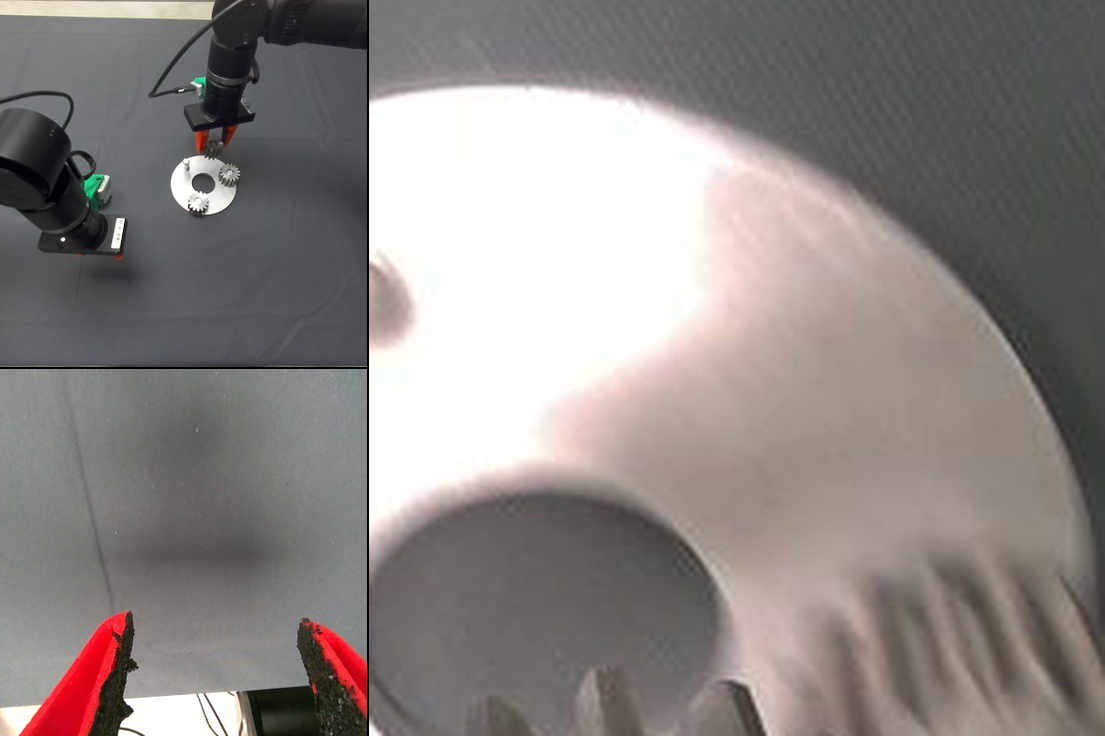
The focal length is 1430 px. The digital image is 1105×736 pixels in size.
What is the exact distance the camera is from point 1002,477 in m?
0.18

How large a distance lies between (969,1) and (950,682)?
8.2 centimetres

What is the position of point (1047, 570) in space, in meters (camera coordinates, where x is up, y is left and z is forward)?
(-0.026, -0.038, 0.184)

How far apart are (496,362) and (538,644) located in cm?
4.0

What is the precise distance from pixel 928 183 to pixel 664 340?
1.35 inches

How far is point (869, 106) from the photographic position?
0.545ft

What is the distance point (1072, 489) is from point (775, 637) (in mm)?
41

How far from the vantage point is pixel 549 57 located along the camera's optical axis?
16.2cm

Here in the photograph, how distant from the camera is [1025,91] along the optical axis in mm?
167

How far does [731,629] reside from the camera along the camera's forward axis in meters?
0.18

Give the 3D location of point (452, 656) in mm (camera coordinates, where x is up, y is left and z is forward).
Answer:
(-38, 38, 185)

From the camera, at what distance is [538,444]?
0.17m

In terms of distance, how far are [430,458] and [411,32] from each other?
50mm

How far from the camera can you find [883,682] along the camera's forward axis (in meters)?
0.18

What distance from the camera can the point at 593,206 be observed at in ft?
0.55

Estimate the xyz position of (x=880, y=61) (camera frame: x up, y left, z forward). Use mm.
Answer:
(33, -15, 164)

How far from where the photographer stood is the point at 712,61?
163 mm

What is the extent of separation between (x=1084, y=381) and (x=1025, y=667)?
0.121 ft
